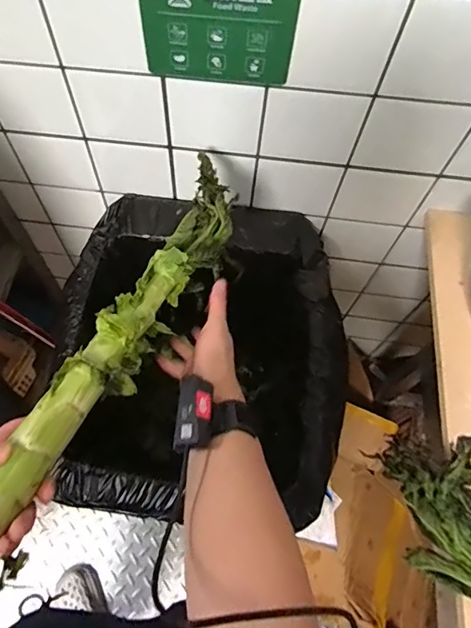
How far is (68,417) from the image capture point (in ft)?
1.463

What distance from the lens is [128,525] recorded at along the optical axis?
54.22 inches

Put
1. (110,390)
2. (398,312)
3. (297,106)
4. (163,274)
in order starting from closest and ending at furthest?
(110,390) < (163,274) < (297,106) < (398,312)

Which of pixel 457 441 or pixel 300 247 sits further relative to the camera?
pixel 300 247

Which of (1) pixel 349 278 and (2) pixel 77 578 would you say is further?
(2) pixel 77 578

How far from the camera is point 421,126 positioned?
68.8cm

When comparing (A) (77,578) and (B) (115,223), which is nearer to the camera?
(B) (115,223)

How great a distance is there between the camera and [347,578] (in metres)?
1.201

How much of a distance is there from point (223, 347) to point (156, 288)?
10.5cm

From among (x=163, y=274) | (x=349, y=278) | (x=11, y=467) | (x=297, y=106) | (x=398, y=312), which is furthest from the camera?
(x=398, y=312)

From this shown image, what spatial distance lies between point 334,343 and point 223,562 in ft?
1.700

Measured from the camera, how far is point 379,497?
127.9 centimetres

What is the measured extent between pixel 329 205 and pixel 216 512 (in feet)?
1.992

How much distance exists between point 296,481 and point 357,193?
0.491 meters

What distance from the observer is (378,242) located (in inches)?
38.50

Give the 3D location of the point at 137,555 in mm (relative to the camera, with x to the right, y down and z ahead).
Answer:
(-268, 641, 1344)

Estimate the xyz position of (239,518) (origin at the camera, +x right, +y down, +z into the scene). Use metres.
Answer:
(0.002, 0.175, 0.439)

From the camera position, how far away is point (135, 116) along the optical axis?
104.7 cm

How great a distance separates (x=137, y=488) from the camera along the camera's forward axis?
752 mm

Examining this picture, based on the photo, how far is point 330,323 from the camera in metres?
0.882

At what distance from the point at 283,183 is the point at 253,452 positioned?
520 mm

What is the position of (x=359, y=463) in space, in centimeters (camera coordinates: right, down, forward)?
(30.8, 36.7, 127.5)

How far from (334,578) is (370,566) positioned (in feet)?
0.298
